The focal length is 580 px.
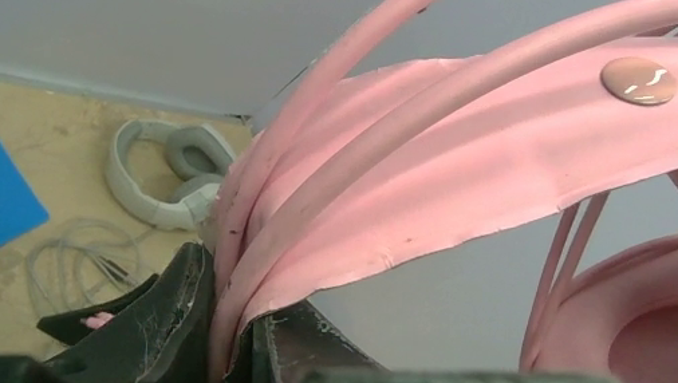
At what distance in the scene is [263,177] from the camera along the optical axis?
0.102 m

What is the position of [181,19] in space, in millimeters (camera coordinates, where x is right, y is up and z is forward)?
(-235, 256, 822)

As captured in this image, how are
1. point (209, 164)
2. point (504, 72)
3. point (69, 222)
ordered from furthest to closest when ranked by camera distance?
point (209, 164)
point (69, 222)
point (504, 72)

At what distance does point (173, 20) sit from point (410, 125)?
2.637 ft

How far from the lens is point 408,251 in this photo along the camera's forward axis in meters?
0.094

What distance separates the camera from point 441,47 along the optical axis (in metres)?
0.916

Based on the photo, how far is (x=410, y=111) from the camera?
0.301 feet

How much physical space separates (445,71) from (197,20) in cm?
79.4

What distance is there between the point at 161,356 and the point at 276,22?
0.897 m

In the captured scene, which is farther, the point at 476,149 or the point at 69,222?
the point at 69,222

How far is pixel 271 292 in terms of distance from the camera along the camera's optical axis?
0.095 m

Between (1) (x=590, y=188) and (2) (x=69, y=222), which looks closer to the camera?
(1) (x=590, y=188)

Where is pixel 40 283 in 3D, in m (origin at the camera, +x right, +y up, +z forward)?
(-0.356, -0.110, 0.653)

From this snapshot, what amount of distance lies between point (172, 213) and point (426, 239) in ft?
2.430

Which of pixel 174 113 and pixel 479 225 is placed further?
pixel 174 113

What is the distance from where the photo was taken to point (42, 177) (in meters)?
0.718

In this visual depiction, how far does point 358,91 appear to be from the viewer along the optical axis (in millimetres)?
113

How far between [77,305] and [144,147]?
0.291m

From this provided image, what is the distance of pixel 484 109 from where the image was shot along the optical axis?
0.106 metres

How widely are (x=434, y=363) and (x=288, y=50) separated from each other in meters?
0.562

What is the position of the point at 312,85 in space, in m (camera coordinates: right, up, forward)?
(-0.005, 0.019, 0.100)

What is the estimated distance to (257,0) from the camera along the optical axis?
33.70 inches

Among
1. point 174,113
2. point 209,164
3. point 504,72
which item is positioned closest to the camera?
point 504,72
